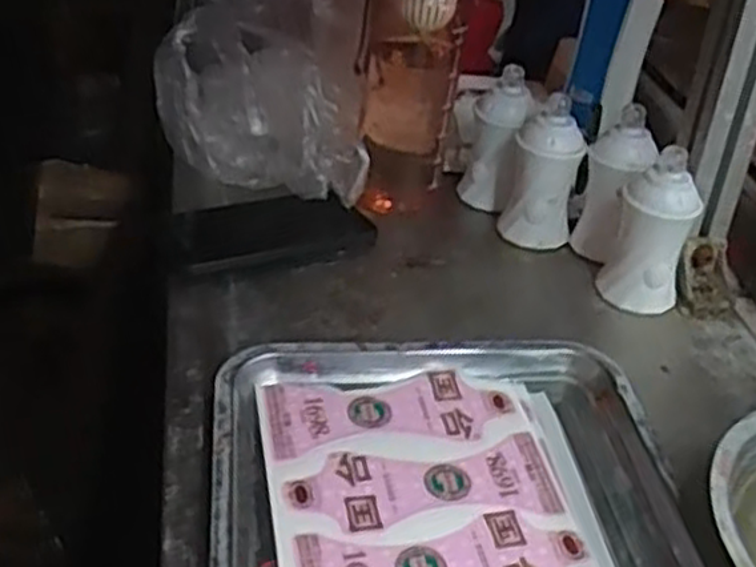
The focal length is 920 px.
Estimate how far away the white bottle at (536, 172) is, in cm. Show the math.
Edge pixels: (563, 93), (529, 250)
Physical size ≈ 12.7 cm
Apparent size = sqrt((563 - 529)^2 + (250 - 93)^2) = 161 px
Depth = focal length * physical size / apparent size = 920 * 12.7 / 161 = 72.6 cm
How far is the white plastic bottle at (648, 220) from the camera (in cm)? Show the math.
Edge pixels: (676, 145), (629, 312)
Physical size ≈ 12.6 cm
Apparent size = sqrt((676 - 629)^2 + (312 - 145)^2) = 173 px
Depth = focal length * physical size / apparent size = 920 * 12.6 / 173 = 67.0 cm
